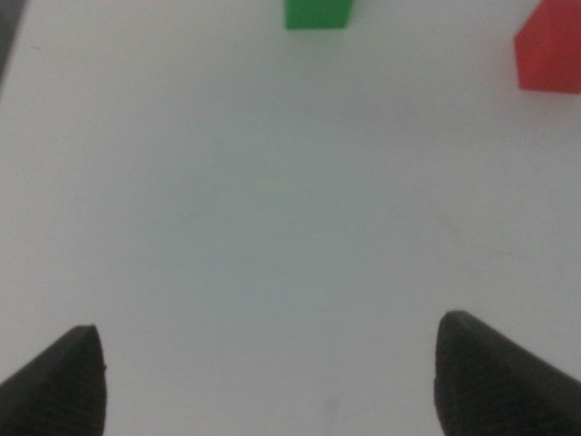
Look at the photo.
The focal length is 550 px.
Quick one: fingertip distance to the red cube?

about 14.6 inches

